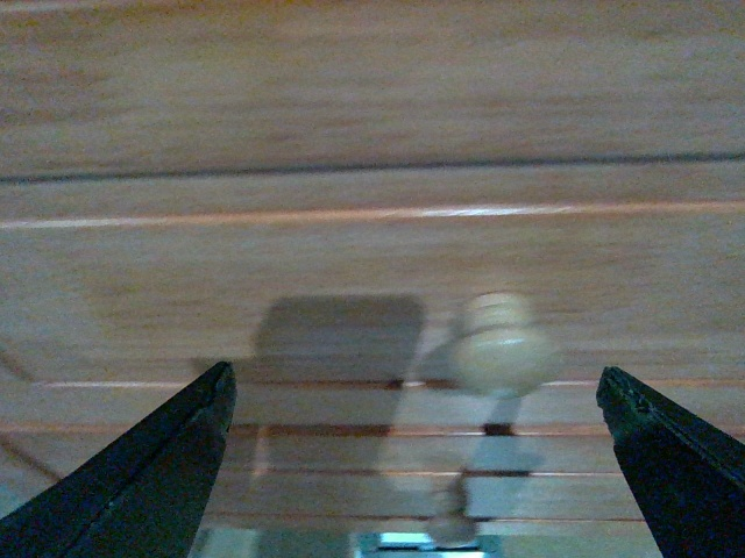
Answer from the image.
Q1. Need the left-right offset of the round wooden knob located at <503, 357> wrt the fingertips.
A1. 20 mm right

